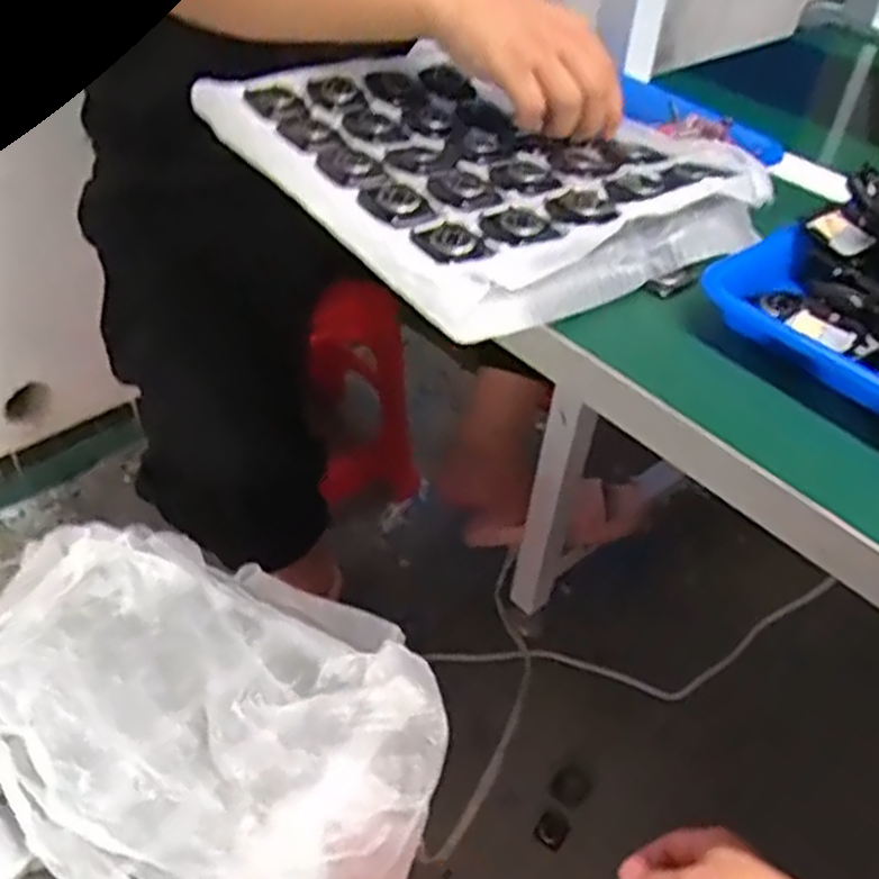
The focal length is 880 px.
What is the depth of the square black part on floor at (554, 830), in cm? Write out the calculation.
Endpoints: (562, 812), (542, 844)
True size ≈ 4.4 cm
Apparent size = sqrt((562 - 542)^2 + (844 - 812)^2) = 38 px
Depth = focal length * true size / apparent size = 880 * 4.4 / 38 = 101.9 cm
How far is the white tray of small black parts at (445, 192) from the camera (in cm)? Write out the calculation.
Endpoints: (191, 85), (710, 258)
True size ≈ 37.8 cm
Apparent size = sqrt((710 - 191)^2 + (258 - 85)^2) = 547 px
Depth = focal length * true size / apparent size = 880 * 37.8 / 547 = 60.8 cm
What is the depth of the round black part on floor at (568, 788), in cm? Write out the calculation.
Endpoints: (584, 768), (558, 802)
True size ≈ 5.2 cm
Apparent size = sqrt((584 - 558)^2 + (802 - 768)^2) = 43 px
Depth = focal length * true size / apparent size = 880 * 5.2 / 43 = 106.4 cm
